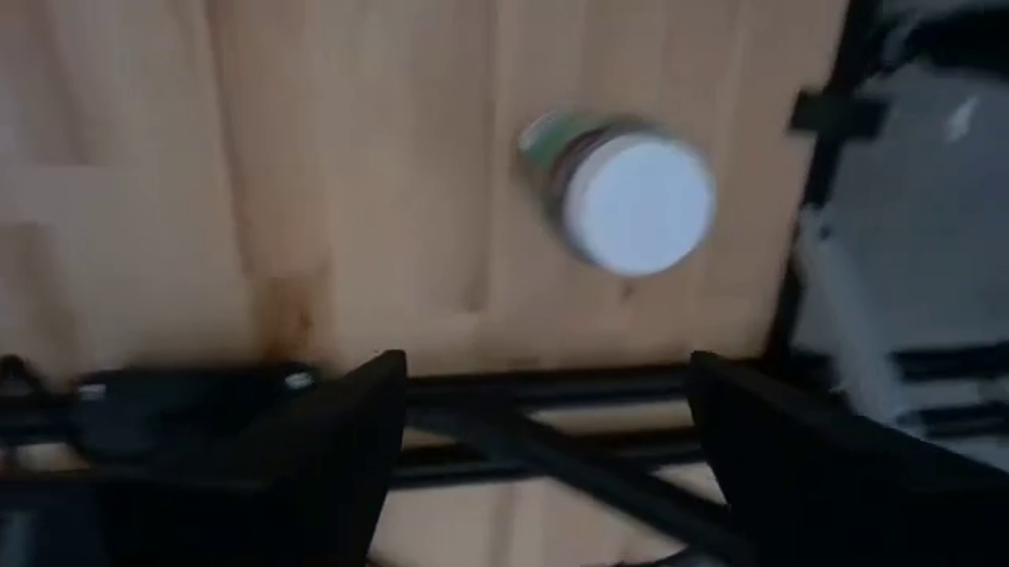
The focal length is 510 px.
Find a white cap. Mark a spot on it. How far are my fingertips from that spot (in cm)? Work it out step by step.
Where the fingertips would meet: at (555, 377), depth ≈ 11.0 cm
White cap: at (639, 202), depth ≈ 18.8 cm
Ahead = object depth - fingertip depth = 18.8 - 11.0 = 7.8 cm
Right of the fingertips ≈ 3.8 cm
Down from the fingertips ≈ -5.1 cm
Total distance = √(ahead² + right² + down²) = √(7.8² + 3.8² + (-5.1)²) = 10.1 cm
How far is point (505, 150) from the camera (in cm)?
28.9
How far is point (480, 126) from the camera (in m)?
0.282
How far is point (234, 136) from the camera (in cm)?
26.2
